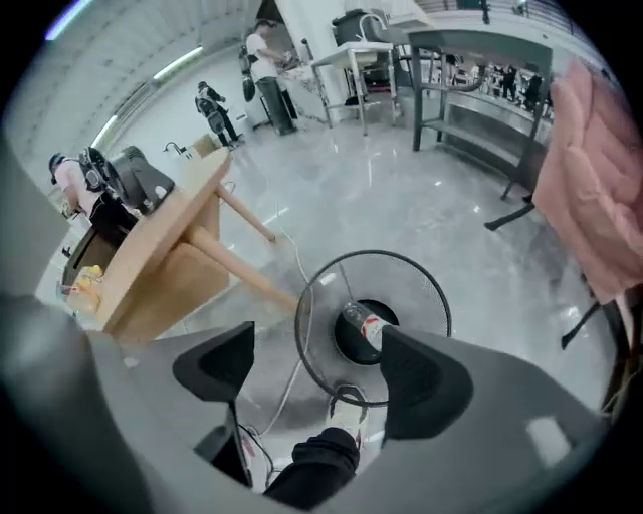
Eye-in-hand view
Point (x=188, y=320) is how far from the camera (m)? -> 0.616 meters
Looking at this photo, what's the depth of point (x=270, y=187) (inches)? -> 41.1 inches
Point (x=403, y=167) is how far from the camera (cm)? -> 78.0 centimeters
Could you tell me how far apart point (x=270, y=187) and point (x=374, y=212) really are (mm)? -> 780 millimeters
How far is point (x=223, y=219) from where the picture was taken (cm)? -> 100.8 centimeters
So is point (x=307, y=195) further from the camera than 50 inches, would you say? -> No
